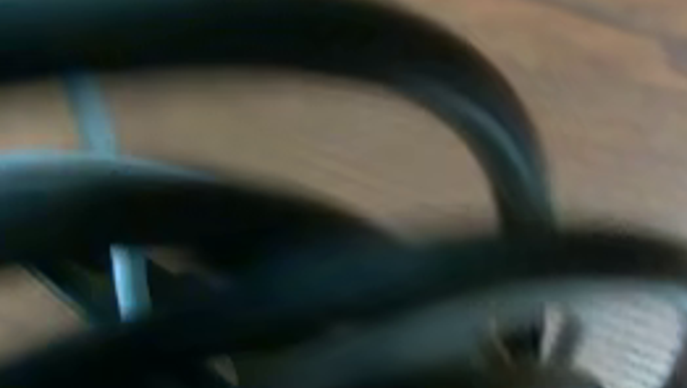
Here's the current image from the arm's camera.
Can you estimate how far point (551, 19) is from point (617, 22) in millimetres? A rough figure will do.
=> 19 mm.
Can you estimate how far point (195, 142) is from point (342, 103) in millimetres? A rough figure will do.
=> 87 mm.
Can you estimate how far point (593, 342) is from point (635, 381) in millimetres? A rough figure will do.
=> 14 mm.
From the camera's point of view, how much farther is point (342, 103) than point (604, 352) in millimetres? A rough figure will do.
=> 68 mm.
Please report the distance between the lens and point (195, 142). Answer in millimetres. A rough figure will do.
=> 352 mm.
